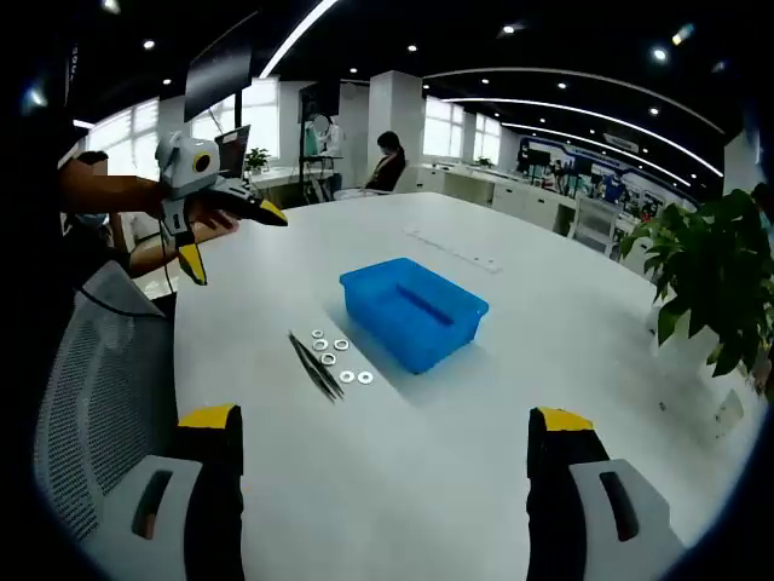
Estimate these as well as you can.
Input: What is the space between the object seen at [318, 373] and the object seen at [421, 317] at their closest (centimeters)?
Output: 6.8 centimetres.
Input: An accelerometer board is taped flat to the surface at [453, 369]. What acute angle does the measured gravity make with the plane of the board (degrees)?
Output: 90 deg.
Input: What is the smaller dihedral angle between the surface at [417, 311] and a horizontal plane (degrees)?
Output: 2 deg.
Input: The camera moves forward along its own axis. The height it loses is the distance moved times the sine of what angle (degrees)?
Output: 31 deg.
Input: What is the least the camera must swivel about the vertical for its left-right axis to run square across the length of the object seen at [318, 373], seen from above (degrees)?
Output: 47 deg.
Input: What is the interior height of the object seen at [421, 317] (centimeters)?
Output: 5.0 centimetres.
